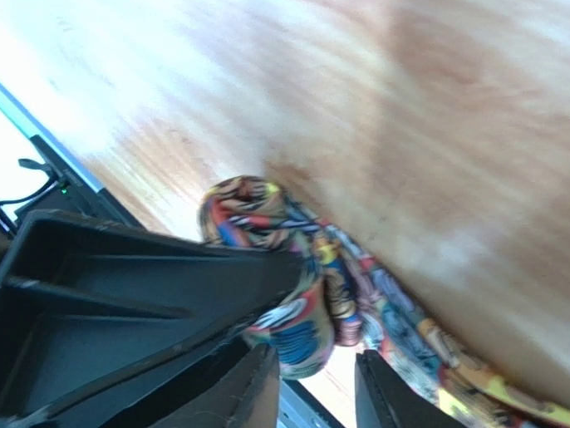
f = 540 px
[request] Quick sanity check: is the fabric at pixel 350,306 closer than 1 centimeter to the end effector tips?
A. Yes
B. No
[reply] B
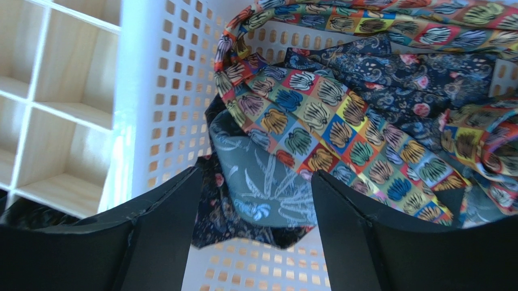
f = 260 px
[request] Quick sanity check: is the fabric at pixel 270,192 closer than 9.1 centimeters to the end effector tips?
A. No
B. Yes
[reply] B
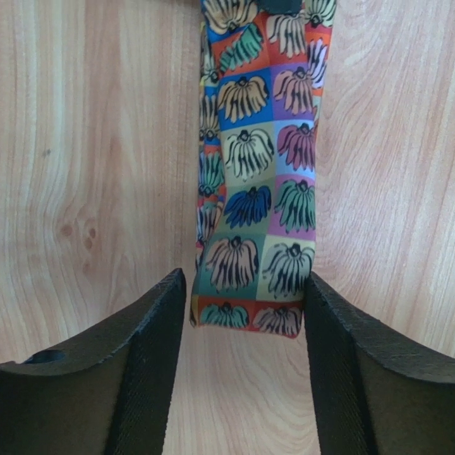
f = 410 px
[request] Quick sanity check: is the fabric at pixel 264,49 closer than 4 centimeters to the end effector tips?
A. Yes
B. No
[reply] B
